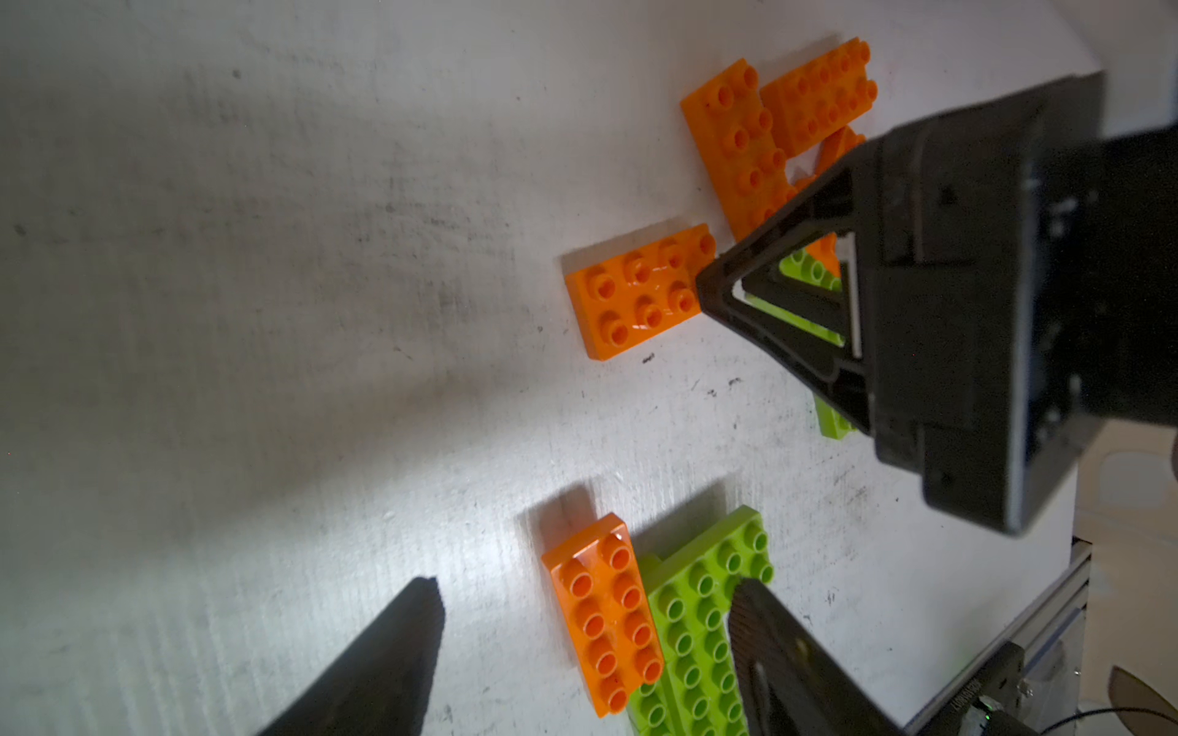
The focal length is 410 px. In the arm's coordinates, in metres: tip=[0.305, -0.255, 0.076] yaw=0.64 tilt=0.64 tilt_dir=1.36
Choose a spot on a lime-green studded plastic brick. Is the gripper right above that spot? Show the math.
Lime-green studded plastic brick: pixel (689, 584)
Where the gripper would land: (505, 507)
Gap right in the image ~ 0.070 m
Gap up in the image ~ -0.036 m
Image right, in the arm's axes = (cos(yaw), sin(yaw)) = (cos(0.64), sin(0.64)) = (0.802, 0.597)
Image up, in the arm's axes = (-sin(yaw), cos(yaw)) = (-0.597, 0.802)
Move = gap right * image right + gap up * image up = 0.070 * (0.802, 0.597) + (-0.036) * (-0.597, 0.802) = (0.078, 0.013) m
Target = tip + move = (0.305, -0.255) + (0.078, 0.013) = (0.383, -0.242) m
Length of the move = sqrt(0.078**2 + 0.013**2) = 0.079 m
Lined up (within 0.02 m)? 0.079 >= 0.02, so no
